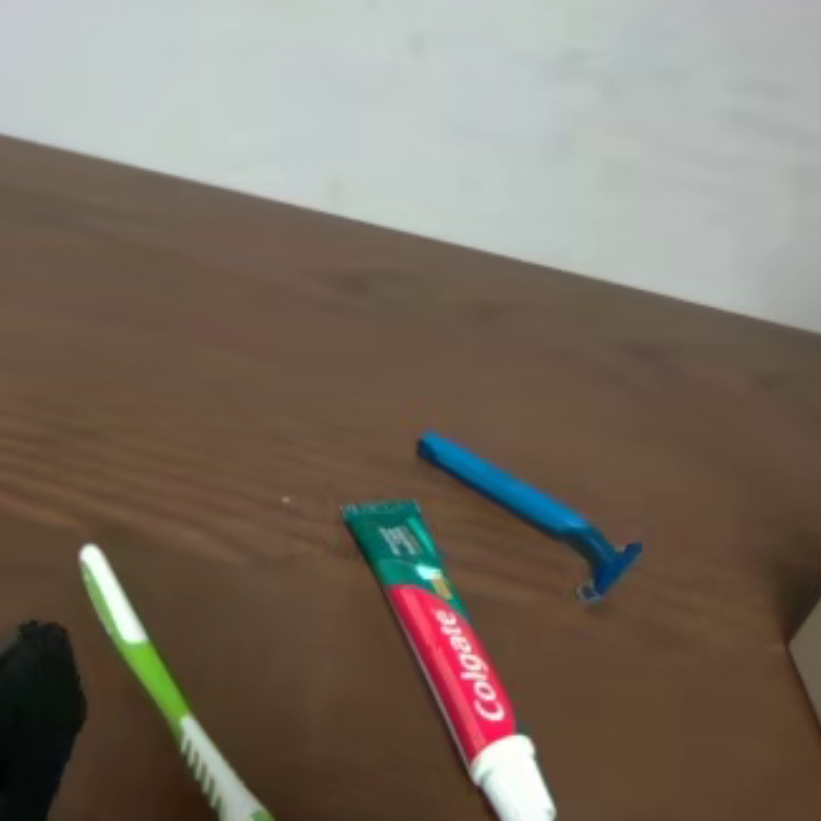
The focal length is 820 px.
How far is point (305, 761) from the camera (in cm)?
25.4
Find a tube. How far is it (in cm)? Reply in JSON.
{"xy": [386, 522], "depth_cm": 33.5}
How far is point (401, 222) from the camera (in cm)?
61.1
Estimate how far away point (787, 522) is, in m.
0.426
